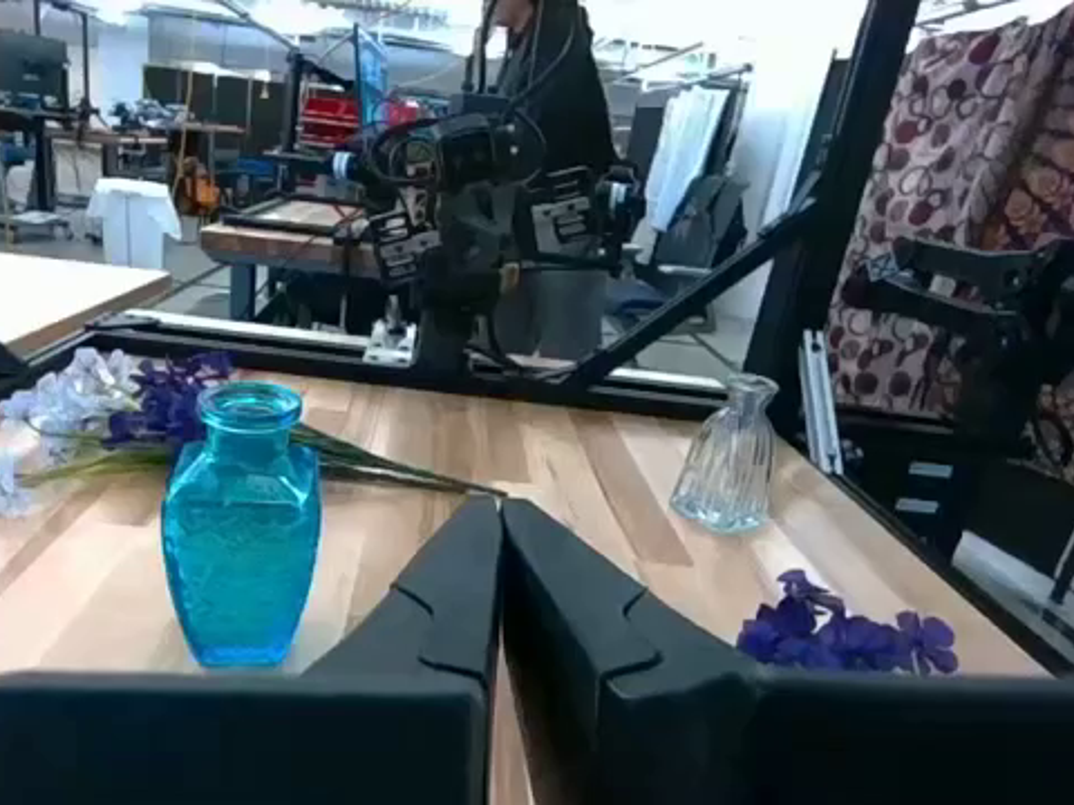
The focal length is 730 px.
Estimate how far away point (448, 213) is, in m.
0.578
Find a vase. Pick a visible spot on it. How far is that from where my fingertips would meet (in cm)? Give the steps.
Where the fingertips would meet: pixel (506, 535), depth ~ 11.0 cm
Vase: pixel (242, 493), depth ~ 30.1 cm
Forward = object depth - fingertip depth = 30.1 - 11.0 = 19.1 cm
Right of the fingertips ~ -9.2 cm
Down from the fingertips ~ 1.6 cm
Distance = sqrt(forward**2 + right**2 + down**2) = sqrt(19.1**2 + (-9.2)**2 + 1.6**2) = 21.3 cm
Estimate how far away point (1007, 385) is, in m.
0.768
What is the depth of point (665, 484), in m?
0.611
